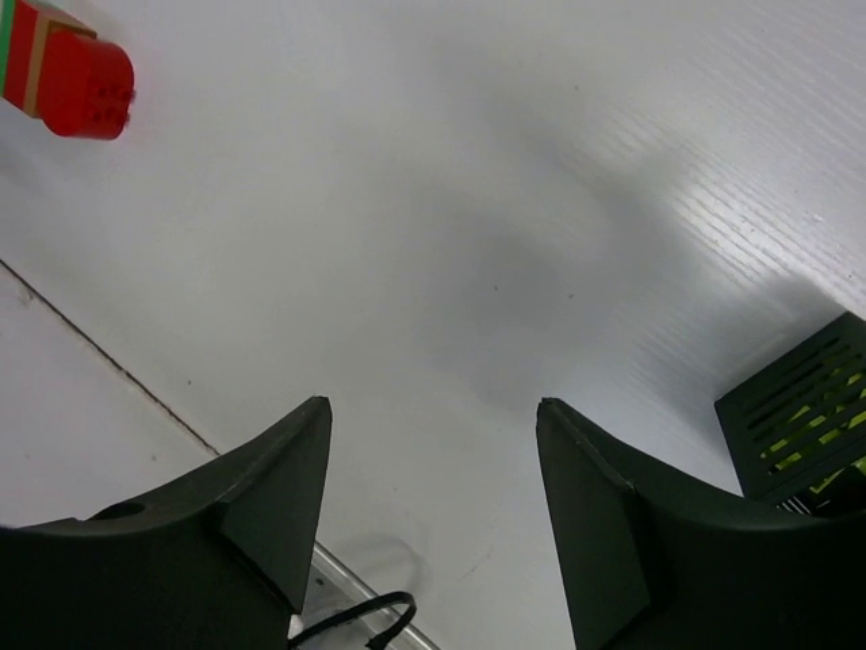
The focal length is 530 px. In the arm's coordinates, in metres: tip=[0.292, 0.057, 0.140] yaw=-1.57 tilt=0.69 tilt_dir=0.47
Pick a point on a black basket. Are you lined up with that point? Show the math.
Black basket: at (792, 419)
Spot straight below the gripper: (537, 303)
Offset right in the picture ≈ 0.116 m
Offset up in the picture ≈ -0.031 m
Picture right, in the arm's axes = (cos(yaw), sin(yaw)) = (cos(-1.57), sin(-1.57)) = (0.001, -1.000)
Picture up, in the arm's axes = (-sin(yaw), cos(yaw)) = (1.000, 0.001)
Move = offset right * picture right + offset up * picture up = 0.116 * (0.001, -1.000) + (-0.031) * (1.000, 0.001) = (-0.031, -0.116) m
New position = tip + move = (0.292, 0.057) + (-0.031, -0.116) = (0.261, -0.059) m
Distance to move = sqrt((-0.031)^2 + (-0.116)^2) = 0.120 m
Lined up (within 0.02 m)? 0.120 >= 0.02, so no
